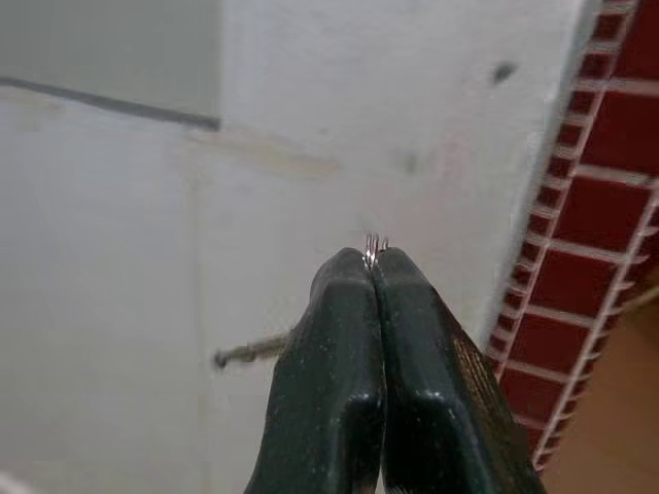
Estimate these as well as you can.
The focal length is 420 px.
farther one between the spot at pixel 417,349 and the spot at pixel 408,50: The spot at pixel 408,50
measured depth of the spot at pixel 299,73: 342 mm
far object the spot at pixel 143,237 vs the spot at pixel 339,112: The spot at pixel 143,237
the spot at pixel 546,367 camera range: 327 mm
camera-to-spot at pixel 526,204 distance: 309 mm
